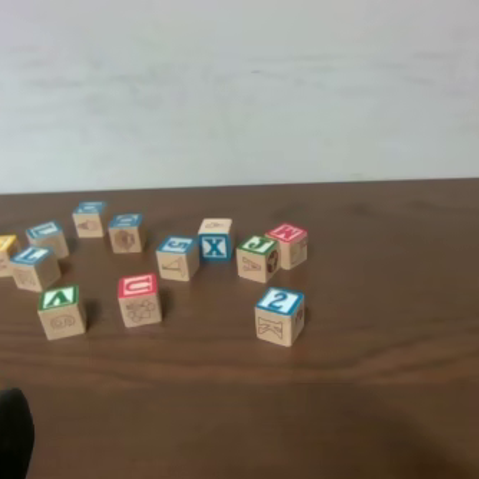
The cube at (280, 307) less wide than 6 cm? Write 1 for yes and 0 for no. 1
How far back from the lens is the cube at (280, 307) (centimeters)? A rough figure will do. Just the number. 34
